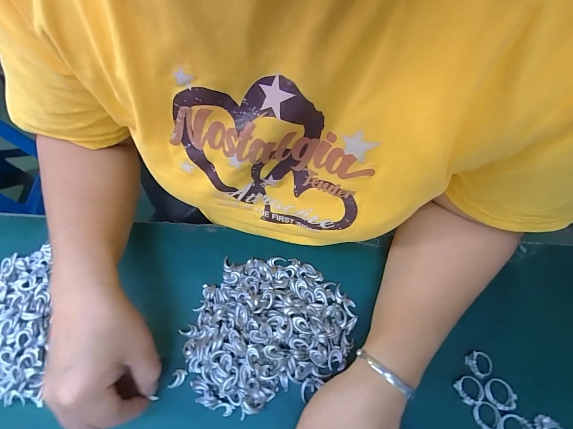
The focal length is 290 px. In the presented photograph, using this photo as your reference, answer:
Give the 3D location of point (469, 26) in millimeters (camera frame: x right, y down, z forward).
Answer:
(76, -78, 121)

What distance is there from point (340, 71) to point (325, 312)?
0.739ft

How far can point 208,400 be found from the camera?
10.48 inches

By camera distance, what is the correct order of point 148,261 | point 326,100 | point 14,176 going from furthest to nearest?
point 14,176, point 148,261, point 326,100

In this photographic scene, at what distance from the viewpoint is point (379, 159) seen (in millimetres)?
180

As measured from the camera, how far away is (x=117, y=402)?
0.23 m

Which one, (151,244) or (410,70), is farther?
(151,244)

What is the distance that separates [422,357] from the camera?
0.756ft

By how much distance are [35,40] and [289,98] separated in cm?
16.2

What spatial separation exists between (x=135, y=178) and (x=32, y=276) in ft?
0.49

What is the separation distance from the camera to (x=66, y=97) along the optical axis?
0.727 feet

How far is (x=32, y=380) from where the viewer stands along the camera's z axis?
10.76 inches

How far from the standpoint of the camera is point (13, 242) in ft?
1.15

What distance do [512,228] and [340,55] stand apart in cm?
20.5

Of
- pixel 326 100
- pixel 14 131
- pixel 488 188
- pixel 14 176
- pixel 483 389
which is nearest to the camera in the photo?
pixel 326 100

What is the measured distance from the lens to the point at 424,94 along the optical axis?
0.474 ft

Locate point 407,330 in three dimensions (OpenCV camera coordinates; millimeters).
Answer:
(100, 96, 240)

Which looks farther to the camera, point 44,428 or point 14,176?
point 14,176

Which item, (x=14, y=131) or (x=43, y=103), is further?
(x=14, y=131)

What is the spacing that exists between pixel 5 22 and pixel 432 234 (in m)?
0.34

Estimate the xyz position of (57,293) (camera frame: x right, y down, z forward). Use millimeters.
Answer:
(-183, 63, 233)

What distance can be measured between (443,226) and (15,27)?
13.32 inches

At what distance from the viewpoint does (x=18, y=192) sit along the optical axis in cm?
123.5
